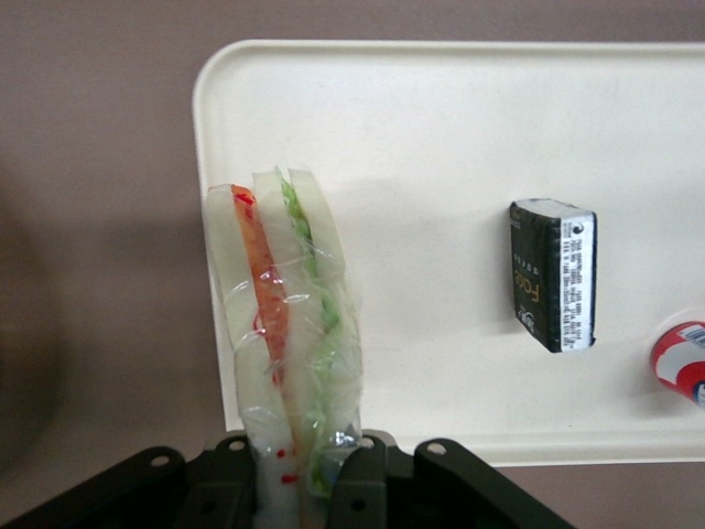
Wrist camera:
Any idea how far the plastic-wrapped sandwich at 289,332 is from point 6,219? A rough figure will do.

23cm

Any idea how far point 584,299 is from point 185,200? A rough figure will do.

23cm

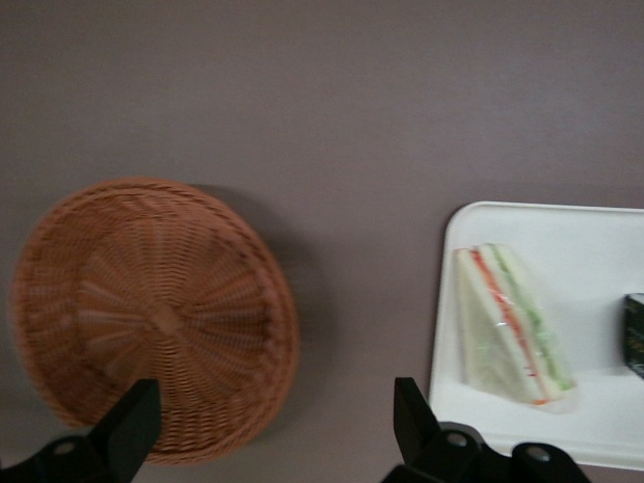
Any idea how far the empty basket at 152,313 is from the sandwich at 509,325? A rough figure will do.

37cm

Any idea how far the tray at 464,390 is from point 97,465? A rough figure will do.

39cm

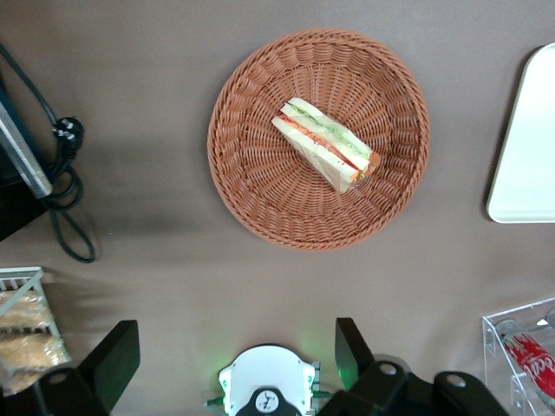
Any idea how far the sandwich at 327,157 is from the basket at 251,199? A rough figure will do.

15cm

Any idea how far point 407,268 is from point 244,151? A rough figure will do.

35cm

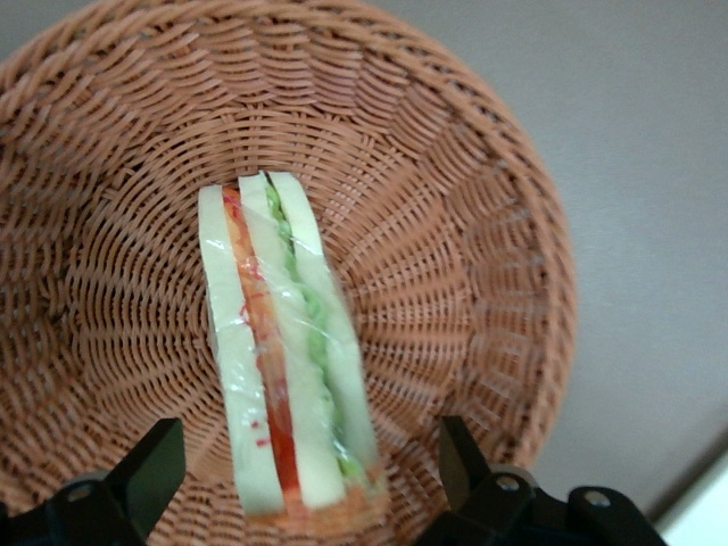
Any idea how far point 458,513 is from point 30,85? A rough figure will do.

21cm

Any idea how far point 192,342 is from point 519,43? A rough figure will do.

24cm

